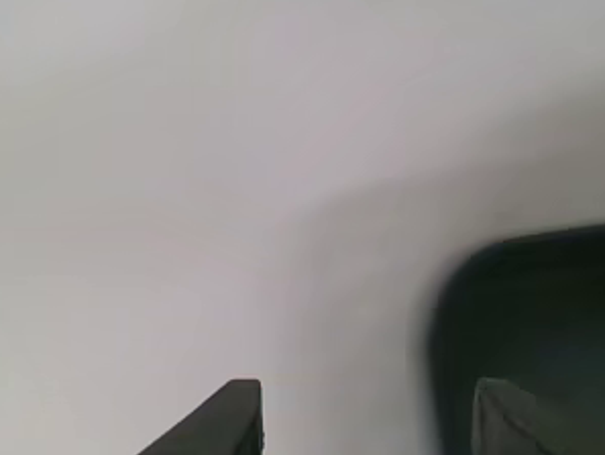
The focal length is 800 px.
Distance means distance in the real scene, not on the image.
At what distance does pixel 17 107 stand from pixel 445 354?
171mm

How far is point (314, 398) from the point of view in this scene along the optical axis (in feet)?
0.88

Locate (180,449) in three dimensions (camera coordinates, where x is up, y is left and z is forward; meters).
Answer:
(-0.022, 0.012, 0.079)

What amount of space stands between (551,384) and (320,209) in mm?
97

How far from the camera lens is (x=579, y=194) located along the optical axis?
0.27 metres

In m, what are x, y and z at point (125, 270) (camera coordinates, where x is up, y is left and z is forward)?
(-0.015, 0.061, 0.273)

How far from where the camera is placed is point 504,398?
9.7 centimetres

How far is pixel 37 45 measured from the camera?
0.936 ft

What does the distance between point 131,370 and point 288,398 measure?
0.05 m

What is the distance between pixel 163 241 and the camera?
275mm

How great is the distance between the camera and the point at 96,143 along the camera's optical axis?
0.918 ft

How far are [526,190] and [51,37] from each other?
0.569ft

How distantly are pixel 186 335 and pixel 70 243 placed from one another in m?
0.05

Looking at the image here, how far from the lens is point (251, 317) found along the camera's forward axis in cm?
27.1

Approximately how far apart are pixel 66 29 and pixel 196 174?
0.07 m

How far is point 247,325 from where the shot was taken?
0.27 meters

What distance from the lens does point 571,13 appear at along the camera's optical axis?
0.28 m

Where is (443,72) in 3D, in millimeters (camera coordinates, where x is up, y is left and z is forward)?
(53, -48, 279)
